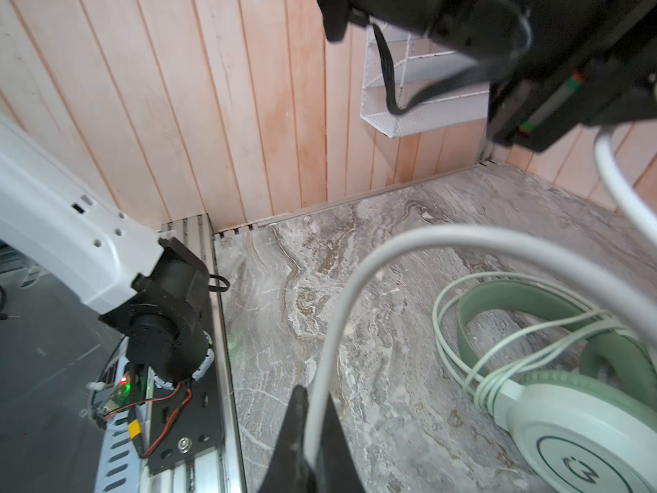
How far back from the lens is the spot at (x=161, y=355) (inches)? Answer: 9.6 inches
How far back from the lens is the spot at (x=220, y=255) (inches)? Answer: 18.6 inches
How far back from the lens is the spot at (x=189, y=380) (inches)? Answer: 11.9 inches
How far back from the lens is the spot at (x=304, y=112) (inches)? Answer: 21.2 inches
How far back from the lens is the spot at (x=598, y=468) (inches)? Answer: 8.2 inches
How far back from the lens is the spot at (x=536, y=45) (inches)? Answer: 5.2 inches
